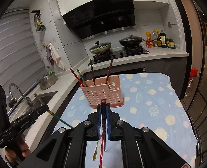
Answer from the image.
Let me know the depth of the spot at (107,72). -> 90.5 centimeters
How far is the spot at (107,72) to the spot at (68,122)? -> 65.8 centimeters
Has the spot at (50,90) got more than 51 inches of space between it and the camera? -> Nope
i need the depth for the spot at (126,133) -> 6.0 centimeters
